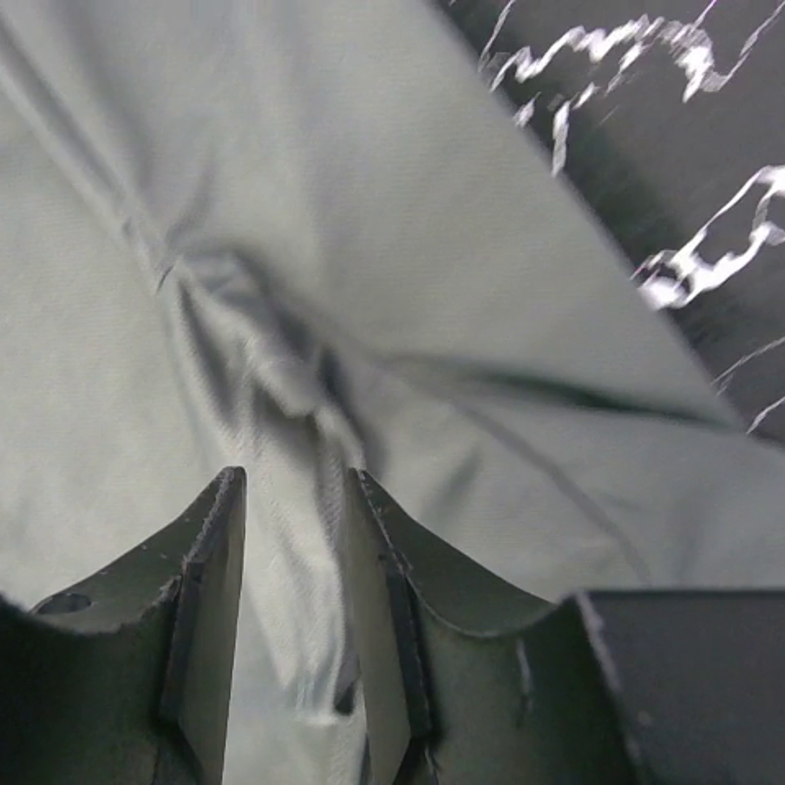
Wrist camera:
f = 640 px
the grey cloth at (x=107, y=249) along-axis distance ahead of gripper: 8.1 centimeters
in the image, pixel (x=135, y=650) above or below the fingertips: Below
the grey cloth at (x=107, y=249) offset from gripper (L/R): Left by 5.8 centimeters
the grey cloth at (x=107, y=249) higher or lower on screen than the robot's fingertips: Higher
